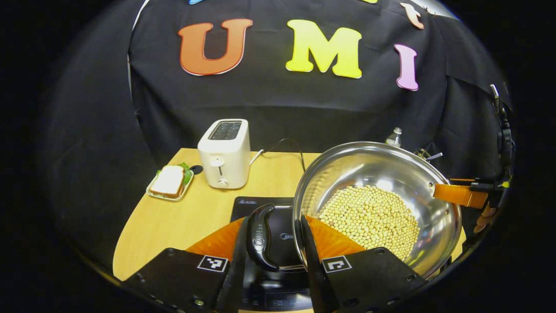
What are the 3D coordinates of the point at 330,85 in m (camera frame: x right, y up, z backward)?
(0.224, 0.339, -0.600)

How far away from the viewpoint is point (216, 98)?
59.5 centimetres

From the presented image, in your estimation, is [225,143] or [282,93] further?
[282,93]

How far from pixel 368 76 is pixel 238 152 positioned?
0.663m

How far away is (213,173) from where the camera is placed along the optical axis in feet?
1.371

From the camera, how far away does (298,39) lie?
0.490 metres

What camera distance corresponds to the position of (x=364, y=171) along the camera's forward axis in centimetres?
24.8

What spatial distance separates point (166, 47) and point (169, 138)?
49.5 cm

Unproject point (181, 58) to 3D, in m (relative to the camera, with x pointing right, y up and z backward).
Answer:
(-0.408, 0.460, -0.471)

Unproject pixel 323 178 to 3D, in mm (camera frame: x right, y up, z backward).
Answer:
(62, -35, -215)

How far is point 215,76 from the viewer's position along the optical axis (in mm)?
543

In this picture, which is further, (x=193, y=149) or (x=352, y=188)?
(x=193, y=149)

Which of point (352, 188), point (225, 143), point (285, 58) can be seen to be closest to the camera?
point (352, 188)

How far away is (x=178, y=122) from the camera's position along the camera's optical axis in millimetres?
627

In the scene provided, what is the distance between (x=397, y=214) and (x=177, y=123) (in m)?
0.834

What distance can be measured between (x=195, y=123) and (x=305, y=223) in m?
0.682

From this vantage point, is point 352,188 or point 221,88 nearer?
point 352,188

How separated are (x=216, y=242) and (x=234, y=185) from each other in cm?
36.1

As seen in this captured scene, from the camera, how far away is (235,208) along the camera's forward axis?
13.69 inches

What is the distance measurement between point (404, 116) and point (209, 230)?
1003 mm

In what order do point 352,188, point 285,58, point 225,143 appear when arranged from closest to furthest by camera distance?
point 352,188, point 225,143, point 285,58

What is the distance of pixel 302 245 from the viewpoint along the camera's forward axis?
4.35 inches

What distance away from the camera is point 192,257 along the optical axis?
6.5cm
